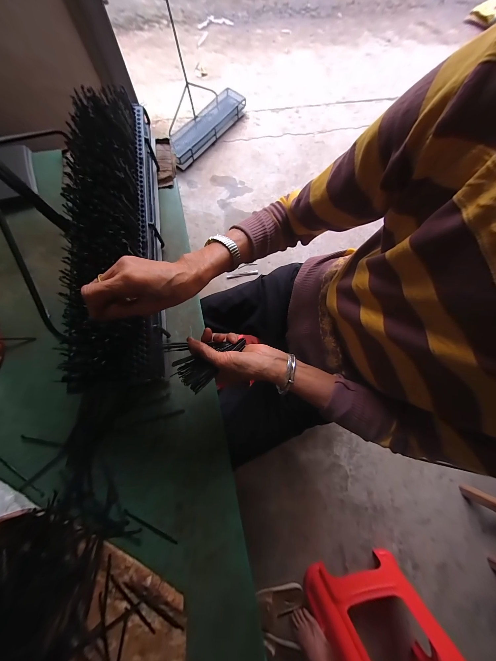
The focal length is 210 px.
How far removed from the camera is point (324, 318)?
38.4 cm

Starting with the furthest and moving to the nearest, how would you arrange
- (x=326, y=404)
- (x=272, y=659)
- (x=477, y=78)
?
(x=272, y=659), (x=326, y=404), (x=477, y=78)

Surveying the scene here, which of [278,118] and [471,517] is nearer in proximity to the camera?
[471,517]

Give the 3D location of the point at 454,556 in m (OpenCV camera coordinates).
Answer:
(0.899, 0.987, 0.936)

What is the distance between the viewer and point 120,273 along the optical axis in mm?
230

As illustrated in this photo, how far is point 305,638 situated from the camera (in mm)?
714

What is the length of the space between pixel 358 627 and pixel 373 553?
0.591 m

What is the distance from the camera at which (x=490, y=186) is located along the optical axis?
0.145 metres

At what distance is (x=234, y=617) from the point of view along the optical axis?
1.175ft

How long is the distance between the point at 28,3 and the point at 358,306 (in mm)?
1580

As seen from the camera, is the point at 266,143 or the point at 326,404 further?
the point at 266,143

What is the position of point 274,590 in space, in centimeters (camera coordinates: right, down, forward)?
(10.2, 100.1, 82.6)

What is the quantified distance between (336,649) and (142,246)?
1.277 metres

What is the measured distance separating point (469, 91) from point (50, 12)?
152.2 cm

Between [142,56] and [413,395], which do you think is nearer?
[413,395]

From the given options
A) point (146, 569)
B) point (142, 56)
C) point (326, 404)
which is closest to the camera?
point (326, 404)

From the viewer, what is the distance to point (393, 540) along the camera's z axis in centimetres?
92.5

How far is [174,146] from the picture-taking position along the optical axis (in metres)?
1.236

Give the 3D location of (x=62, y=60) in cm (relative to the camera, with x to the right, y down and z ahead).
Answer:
(-79.6, -116.0, 92.2)

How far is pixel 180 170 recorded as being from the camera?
127.7cm

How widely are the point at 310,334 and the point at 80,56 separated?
5.057 feet

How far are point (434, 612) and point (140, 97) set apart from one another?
10.744 ft

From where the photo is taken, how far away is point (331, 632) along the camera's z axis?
2.298 feet
